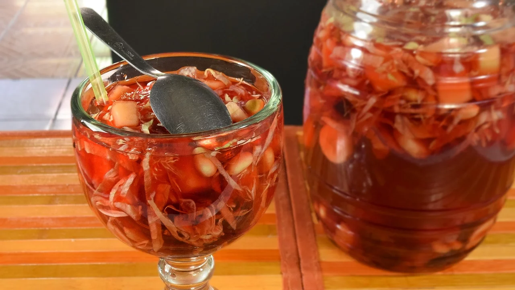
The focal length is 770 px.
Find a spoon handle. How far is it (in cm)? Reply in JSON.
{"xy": [116, 42], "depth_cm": 44.9}
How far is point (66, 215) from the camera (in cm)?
57.8
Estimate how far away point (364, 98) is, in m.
0.472
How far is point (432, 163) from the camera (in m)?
0.473
